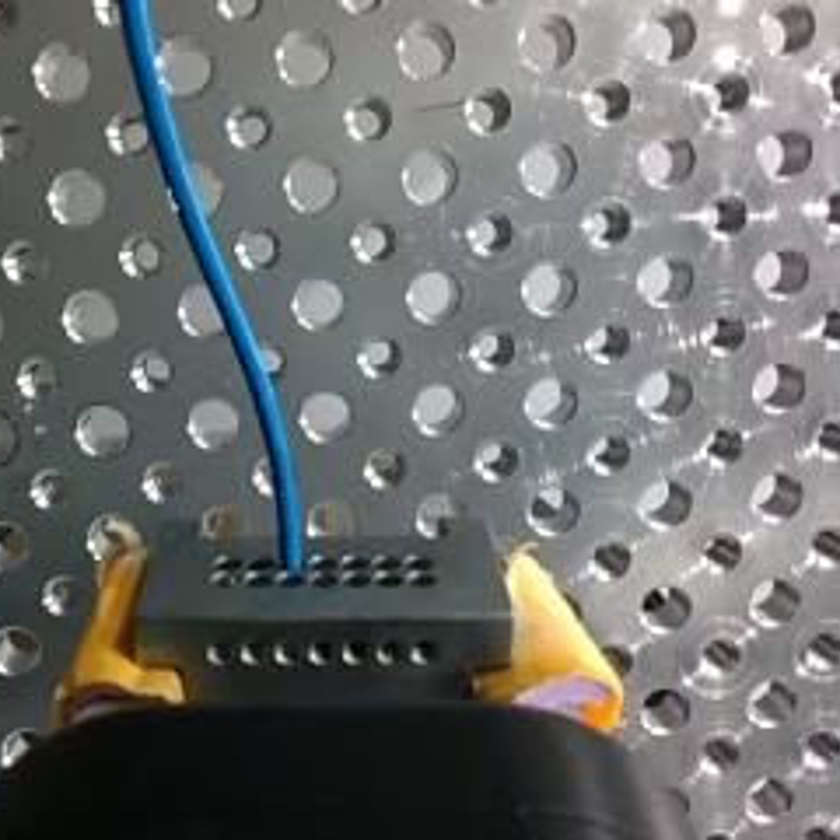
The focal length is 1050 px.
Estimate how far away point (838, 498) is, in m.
0.193
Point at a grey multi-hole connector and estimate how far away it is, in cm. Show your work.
Position in the image: (376, 628)
Edge pixels: (137, 614), (508, 609)
Size in pixels = √((508 - 137)² + (614 - 609)²) = 371 px
Real size ≈ 4.1 cm
Distance from the camera = focal length · real size / size in pixels = 1050 · 4.1 / 371 = 11.6 cm
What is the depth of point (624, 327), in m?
0.186
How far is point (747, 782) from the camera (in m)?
0.204
